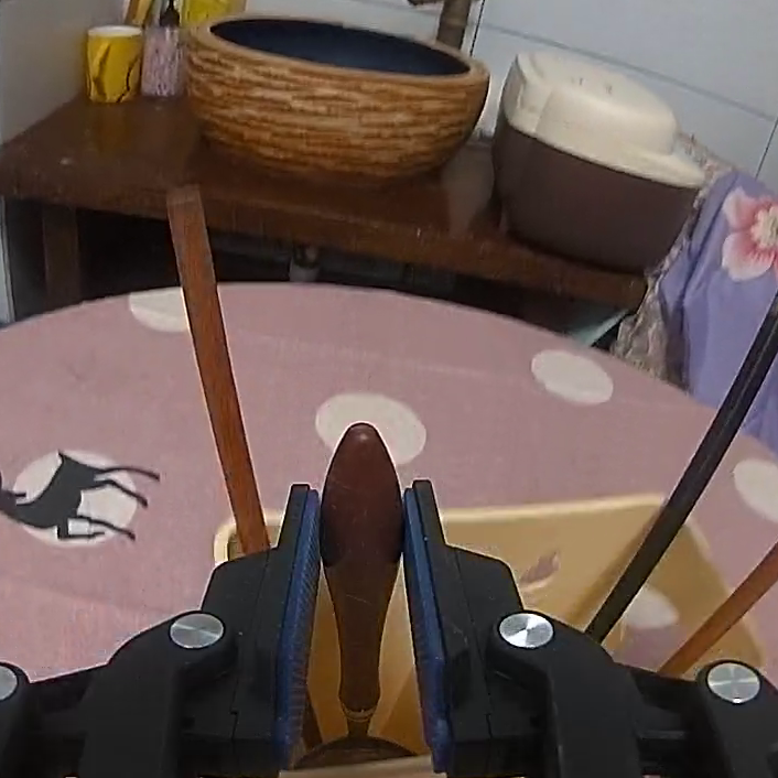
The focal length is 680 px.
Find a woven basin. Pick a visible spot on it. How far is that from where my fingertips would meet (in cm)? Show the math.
Where the fingertips would meet: at (361, 507), depth: about 13.1 cm
Woven basin: at (302, 96), depth: about 66.6 cm
Ahead = object depth - fingertip depth = 66.6 - 13.1 = 53.5 cm
Right of the fingertips: about -6.1 cm
Down from the fingertips: about -27.6 cm
Straight-line distance = sqrt(ahead^2 + right^2 + down^2) = sqrt(53.5^2 + (-6.1)^2 + (-27.6)^2) = 60.5 cm
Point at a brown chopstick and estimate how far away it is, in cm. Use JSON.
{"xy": [185, 215], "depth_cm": 13.4}
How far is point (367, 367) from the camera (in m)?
0.49
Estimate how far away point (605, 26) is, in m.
0.99
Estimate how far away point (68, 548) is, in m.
0.31
